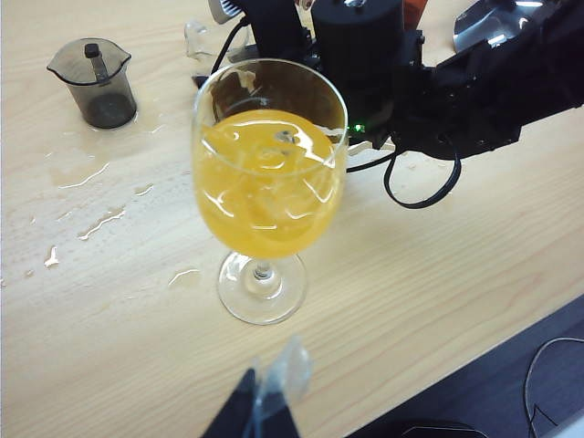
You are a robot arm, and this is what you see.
(1) What's the difference between how far the point at (88,103) is and how far the goblet seen at (269,182) is from the camera, in centimetres? Just the number.
Solution: 20.5
(2) Find the distance between the point at (267,184) and the camera. Answer in centimetres. Just the number.
Solution: 17.0
(3) What distance is the point at (26,168) from the camera at, in centimetres? Just the number.
Solution: 37.5
(4) How far is the point at (219,272) from where the picture was taken, in centimetres? Just the number.
Solution: 34.4
(5) Range to the point at (512,417), in centimetres? Just the number.
Solution: 86.3
